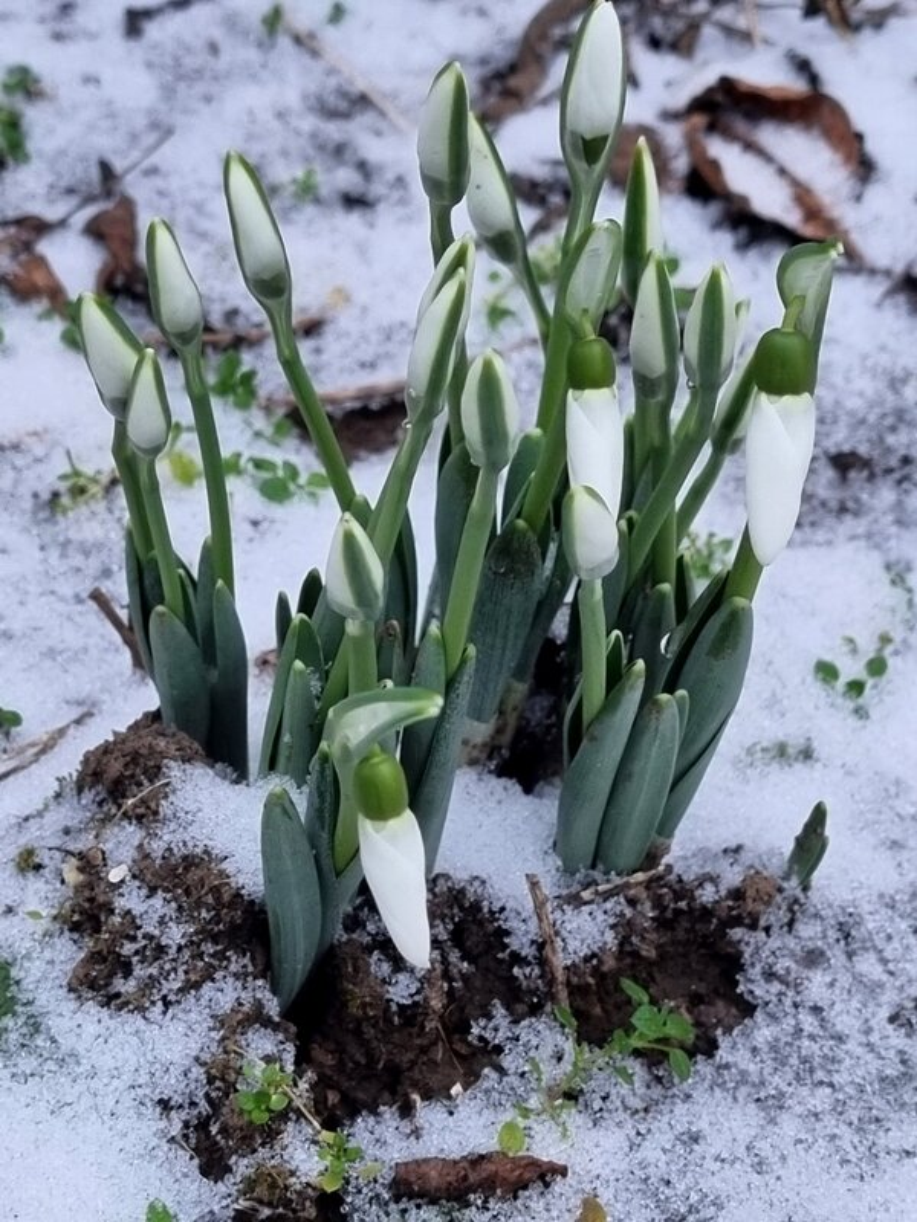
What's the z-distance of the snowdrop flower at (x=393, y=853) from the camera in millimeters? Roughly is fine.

Its depth is about 276 mm.

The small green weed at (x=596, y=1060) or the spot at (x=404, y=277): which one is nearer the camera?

That would be the small green weed at (x=596, y=1060).

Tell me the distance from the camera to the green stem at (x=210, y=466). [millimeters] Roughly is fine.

Roughly 323 mm.

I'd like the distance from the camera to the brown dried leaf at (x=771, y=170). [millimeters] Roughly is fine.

Somewhere near 513 mm.

